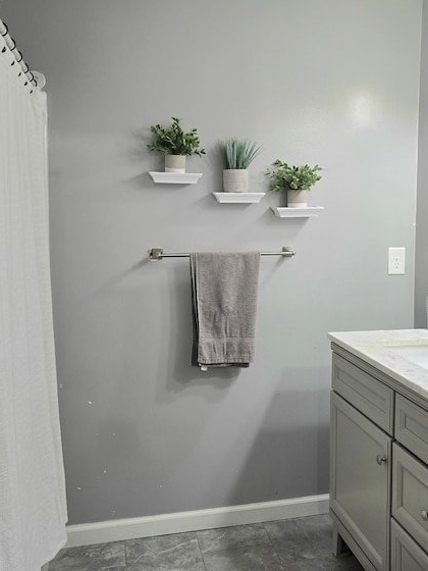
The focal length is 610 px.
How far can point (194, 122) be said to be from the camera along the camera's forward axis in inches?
103

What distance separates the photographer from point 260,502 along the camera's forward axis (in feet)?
9.36

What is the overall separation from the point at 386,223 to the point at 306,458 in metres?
1.15

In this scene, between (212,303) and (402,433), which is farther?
(212,303)

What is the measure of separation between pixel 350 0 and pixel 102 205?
4.70ft

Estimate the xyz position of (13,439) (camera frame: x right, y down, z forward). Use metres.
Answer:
(-0.44, 0.34, 1.41)

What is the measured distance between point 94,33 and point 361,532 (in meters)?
2.18

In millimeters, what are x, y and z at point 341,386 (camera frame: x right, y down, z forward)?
(499, 392, 2399)

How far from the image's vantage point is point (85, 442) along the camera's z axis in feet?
8.74

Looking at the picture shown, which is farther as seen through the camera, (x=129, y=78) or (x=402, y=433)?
(x=129, y=78)

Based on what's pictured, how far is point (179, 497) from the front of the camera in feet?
9.10

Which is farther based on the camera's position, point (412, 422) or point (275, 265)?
point (275, 265)

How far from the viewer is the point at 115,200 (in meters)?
2.57

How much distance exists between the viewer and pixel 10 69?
159 centimetres

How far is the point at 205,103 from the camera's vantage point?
8.55 feet

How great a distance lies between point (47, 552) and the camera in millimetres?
1882

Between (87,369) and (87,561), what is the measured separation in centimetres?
76

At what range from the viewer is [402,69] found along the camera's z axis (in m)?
2.73

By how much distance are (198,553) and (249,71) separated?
2040 mm

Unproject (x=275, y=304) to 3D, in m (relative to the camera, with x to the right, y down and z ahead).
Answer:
(0.28, 0.08, 2.76)

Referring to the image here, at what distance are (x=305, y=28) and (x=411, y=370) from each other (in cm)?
161
